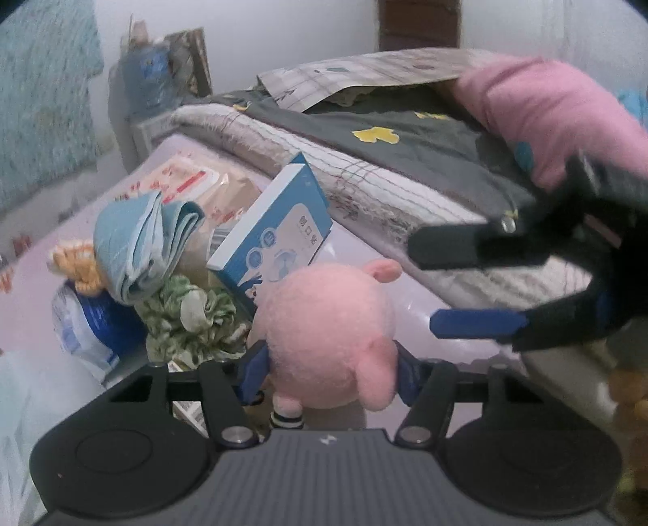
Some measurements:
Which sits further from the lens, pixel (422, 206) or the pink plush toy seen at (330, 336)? Pixel (422, 206)
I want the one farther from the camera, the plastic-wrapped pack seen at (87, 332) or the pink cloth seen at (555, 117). The pink cloth
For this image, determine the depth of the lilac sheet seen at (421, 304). Roughly 24.0 cm
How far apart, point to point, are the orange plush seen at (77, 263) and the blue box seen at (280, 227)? Roughly 18.6 cm
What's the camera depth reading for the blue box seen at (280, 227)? Roughly 22.8 cm
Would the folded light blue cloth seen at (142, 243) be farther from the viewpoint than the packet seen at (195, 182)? No
